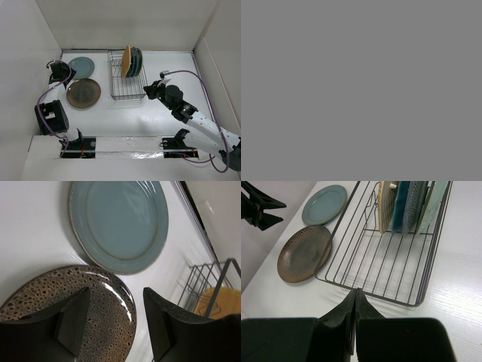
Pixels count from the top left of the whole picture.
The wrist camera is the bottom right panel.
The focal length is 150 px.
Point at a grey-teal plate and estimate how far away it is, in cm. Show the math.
Location: (325, 204)
Endpoints: (304, 222), (344, 188)
Apparent size = sqrt((344 - 304)^2 + (222 - 188)^2) = 52 px
Actual size: about 22.4 cm
Depth = focal length * actual size / apparent size = 150 * 22.4 / 52 = 64.6 cm
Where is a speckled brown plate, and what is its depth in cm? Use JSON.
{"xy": [305, 252], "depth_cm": 55.4}
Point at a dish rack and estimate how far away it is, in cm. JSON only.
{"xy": [391, 298], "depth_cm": 36.8}
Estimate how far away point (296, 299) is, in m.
0.487
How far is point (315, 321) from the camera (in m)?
0.034
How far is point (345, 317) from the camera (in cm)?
7.8
